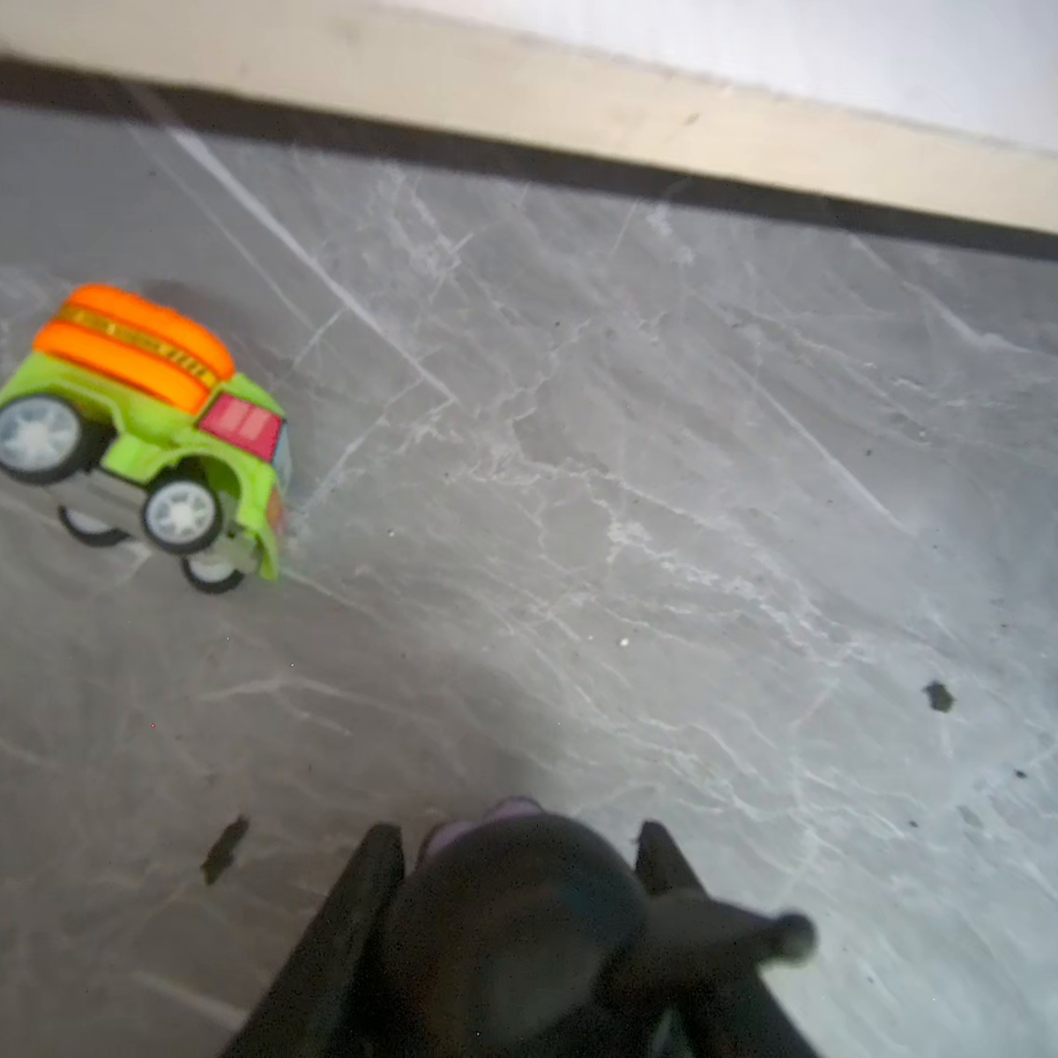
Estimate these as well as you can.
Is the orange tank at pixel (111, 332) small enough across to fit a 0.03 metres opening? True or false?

true

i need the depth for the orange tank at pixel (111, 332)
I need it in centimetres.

10 centimetres

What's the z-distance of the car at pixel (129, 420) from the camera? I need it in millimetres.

94 millimetres

